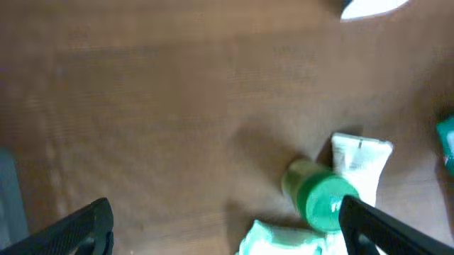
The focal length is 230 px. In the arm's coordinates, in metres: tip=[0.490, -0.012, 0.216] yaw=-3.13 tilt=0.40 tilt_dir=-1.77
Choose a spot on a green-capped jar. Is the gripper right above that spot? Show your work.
Green-capped jar: at (323, 198)
Where the gripper would land: (212, 142)
Error right in the image ≈ 0.120 m
Error up in the image ≈ -0.052 m
Image right, in the arm's axes = (cos(yaw), sin(yaw)) = (cos(-3.13), sin(-3.13)) = (-1.000, -0.012)
Image up, in the arm's axes = (-sin(yaw), cos(yaw)) = (0.012, -1.000)
Move = error right · image right + error up · image up = 0.120 · (-1.000, -0.012) + (-0.052) · (0.012, -1.000) = (-0.121, 0.051) m
Target = tip + move = (0.490, -0.012) + (-0.121, 0.051) = (0.369, 0.039) m
Length of the move = √((-0.121)² + 0.051²) = 0.131 m
Lined up (within 0.02 m)? 0.131 ≥ 0.02, so no
